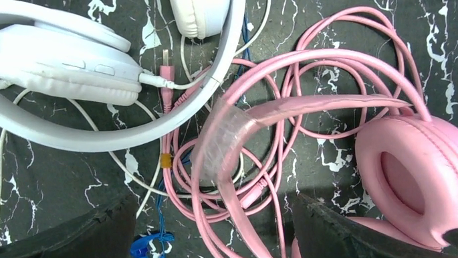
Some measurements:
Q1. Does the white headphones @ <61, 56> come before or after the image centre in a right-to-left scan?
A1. After

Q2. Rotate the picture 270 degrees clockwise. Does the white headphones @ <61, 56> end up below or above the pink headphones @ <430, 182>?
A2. Below

